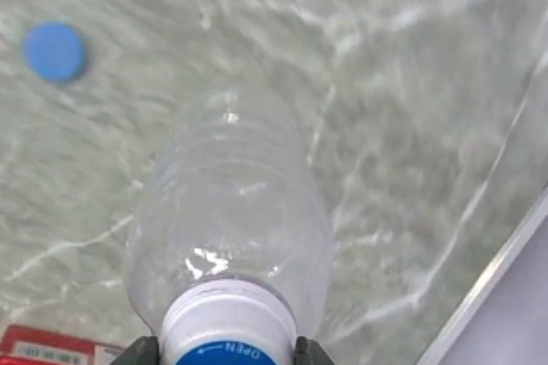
What distance is there between the white bottle cap at x=227, y=335 and the blue cap at x=54, y=48?
(A) 14.3 centimetres (B) 30.7 centimetres (C) 141.7 centimetres (D) 66.0 centimetres
(B) 30.7 centimetres
Wider than 5.4 centimetres? I mean the blue cap at x=54, y=48.
(A) No (B) Yes
(A) No
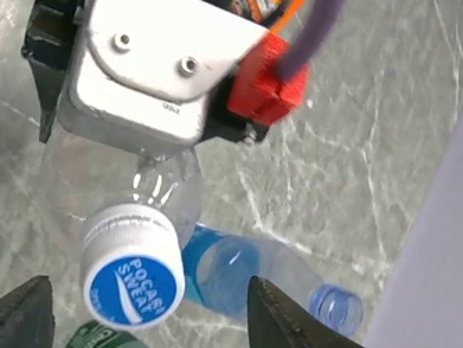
What distance is there between the blue label at x=134, y=288 and the blue-and-white cap at x=131, y=256?
1.0 centimetres
Wider than 5 centimetres? I mean the blue-and-white cap at x=131, y=256.
(A) Yes (B) No
(B) No
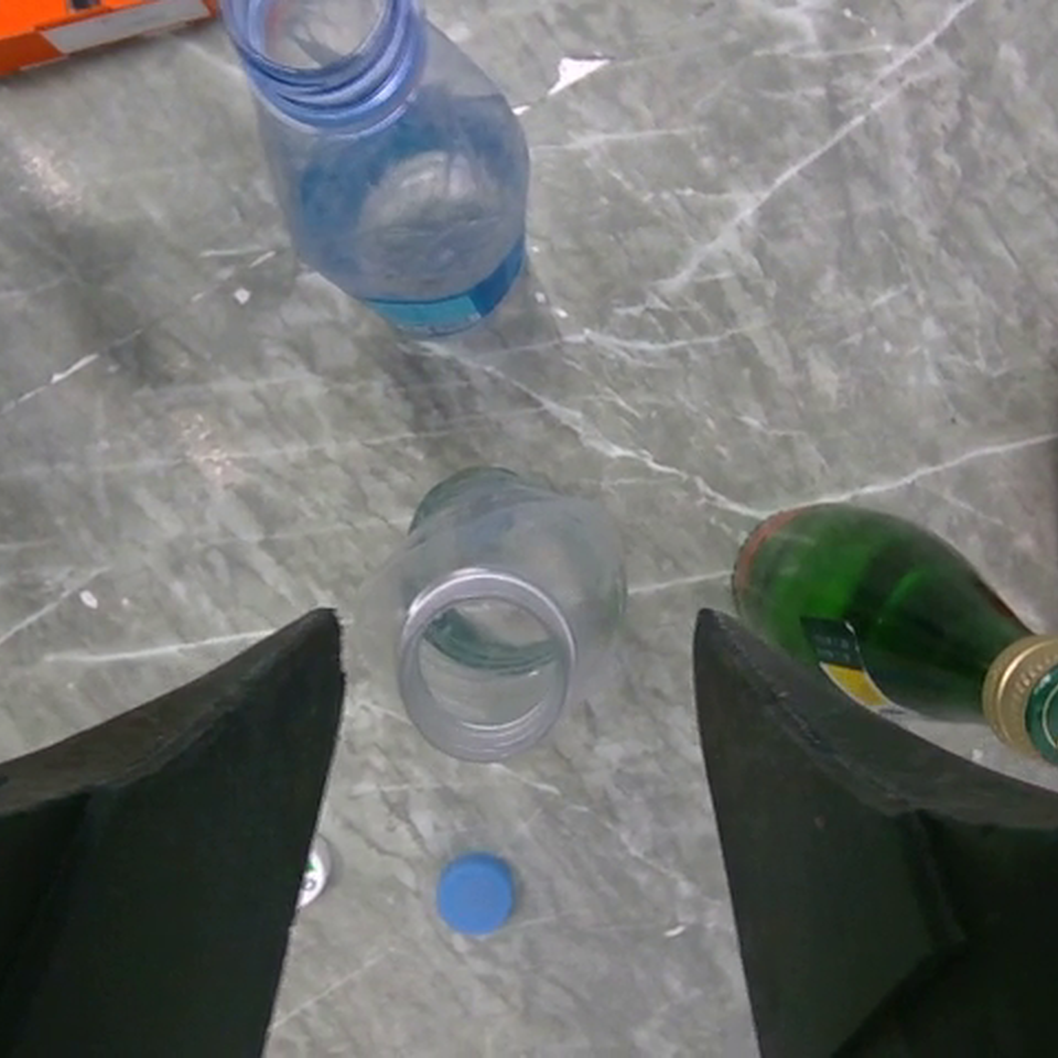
What distance is there between the blue cap at x=477, y=880 and the blue-labelled bottle at x=393, y=144?
(A) 8.5 centimetres (B) 30.1 centimetres (C) 16.0 centimetres (D) 4.5 centimetres
(B) 30.1 centimetres
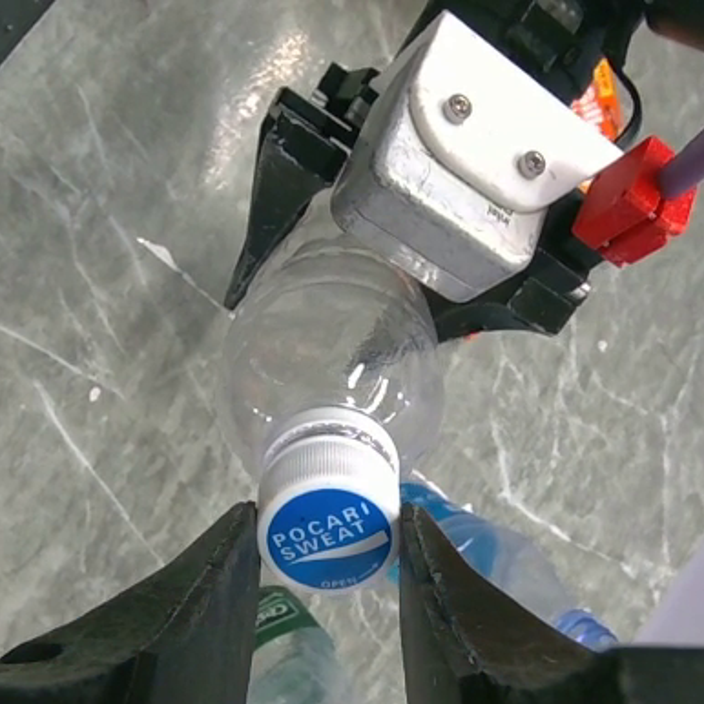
What distance is there between the blue label at x=329, y=538 and the blue-and-white cap at x=329, y=484?
1.2 centimetres
